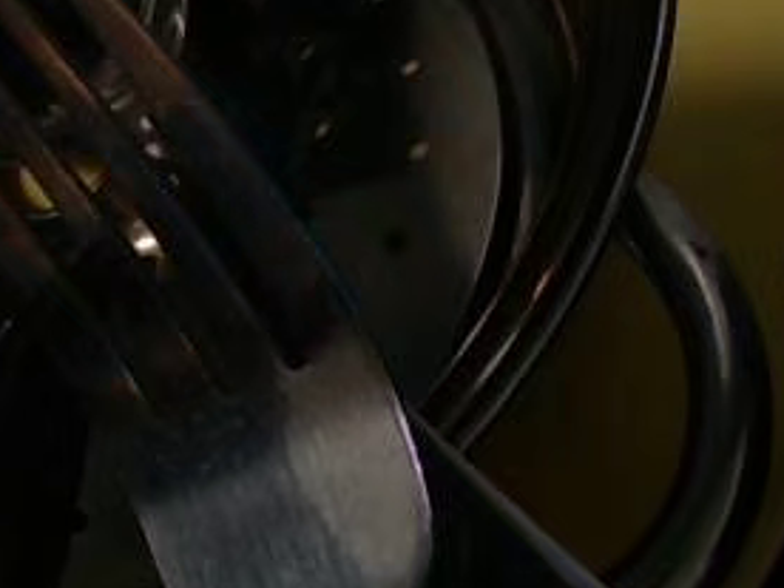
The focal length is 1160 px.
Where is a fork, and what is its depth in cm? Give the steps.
Location: (251, 404)
Opposite edges: (106, 430), (337, 296)
Size in the image = √((337 − 106)² + (430 − 296)²) = 267 px
Physical size ≈ 2.0 cm
Depth = focal length × physical size ÷ size in the image = 1160 × 2.0 ÷ 267 = 8.7 cm
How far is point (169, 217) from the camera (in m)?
0.095
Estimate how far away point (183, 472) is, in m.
0.084
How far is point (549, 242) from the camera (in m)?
0.101
